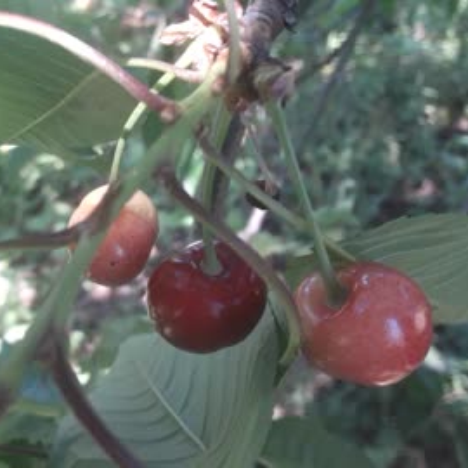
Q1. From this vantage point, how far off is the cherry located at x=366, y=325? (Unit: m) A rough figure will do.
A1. 0.22 m

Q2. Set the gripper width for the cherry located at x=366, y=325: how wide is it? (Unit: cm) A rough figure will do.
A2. 2 cm

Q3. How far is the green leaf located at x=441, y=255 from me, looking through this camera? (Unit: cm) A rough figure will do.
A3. 24 cm

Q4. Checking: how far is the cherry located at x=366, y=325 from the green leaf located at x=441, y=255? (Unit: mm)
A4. 30 mm

